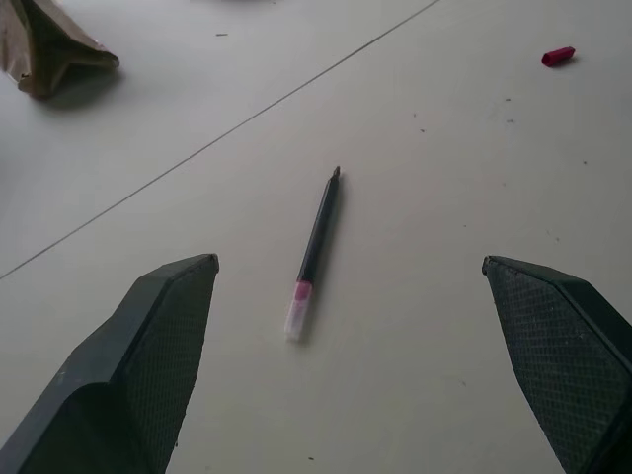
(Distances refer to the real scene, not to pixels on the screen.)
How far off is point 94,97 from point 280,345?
296 millimetres

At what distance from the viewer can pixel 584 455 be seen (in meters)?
0.066

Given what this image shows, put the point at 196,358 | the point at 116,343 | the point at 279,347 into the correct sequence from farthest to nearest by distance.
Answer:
the point at 279,347
the point at 196,358
the point at 116,343

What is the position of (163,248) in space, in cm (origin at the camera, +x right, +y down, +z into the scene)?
(-9.9, 0.7, 25.4)

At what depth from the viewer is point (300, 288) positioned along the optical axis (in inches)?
9.02

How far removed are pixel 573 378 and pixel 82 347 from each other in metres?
0.084

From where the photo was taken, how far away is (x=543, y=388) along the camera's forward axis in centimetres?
7.7

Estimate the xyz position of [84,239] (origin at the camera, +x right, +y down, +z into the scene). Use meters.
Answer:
(-0.156, 0.001, 0.260)

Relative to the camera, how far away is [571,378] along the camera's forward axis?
69 millimetres

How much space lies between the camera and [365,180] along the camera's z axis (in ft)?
0.927

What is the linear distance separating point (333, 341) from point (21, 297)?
19.3 centimetres

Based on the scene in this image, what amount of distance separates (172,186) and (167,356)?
0.777 feet

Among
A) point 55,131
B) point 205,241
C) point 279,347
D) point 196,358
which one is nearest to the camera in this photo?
point 196,358

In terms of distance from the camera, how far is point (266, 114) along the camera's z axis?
1.086 feet

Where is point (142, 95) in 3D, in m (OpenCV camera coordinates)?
(-0.156, -0.130, 0.350)

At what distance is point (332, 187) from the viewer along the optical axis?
274 millimetres

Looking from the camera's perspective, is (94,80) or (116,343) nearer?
(116,343)

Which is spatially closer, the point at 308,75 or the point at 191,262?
the point at 191,262

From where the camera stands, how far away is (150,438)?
6.5 centimetres

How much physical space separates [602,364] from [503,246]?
196mm

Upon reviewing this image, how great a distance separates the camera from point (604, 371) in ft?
0.204

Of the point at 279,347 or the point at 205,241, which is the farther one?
the point at 205,241

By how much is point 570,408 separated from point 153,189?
0.279 meters
